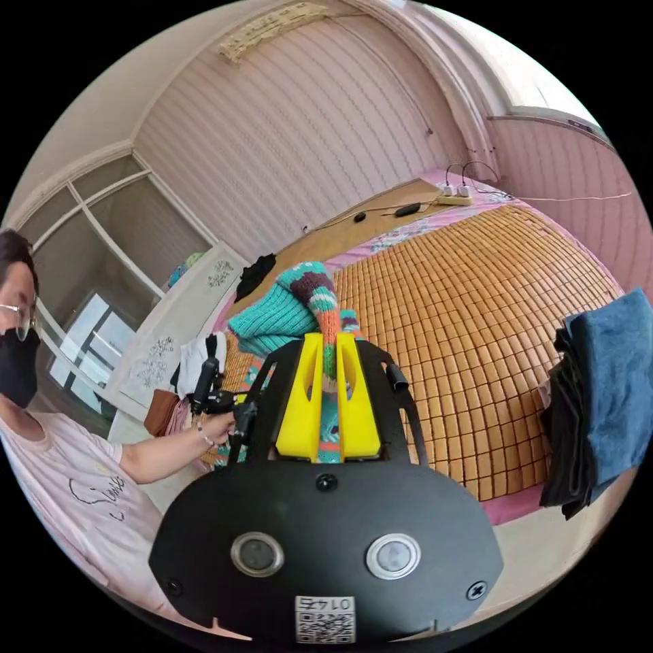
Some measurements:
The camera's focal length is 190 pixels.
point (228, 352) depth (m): 1.15
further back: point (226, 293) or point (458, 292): point (226, 293)
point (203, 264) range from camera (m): 1.71
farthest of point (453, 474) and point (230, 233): point (230, 233)
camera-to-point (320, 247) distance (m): 1.35
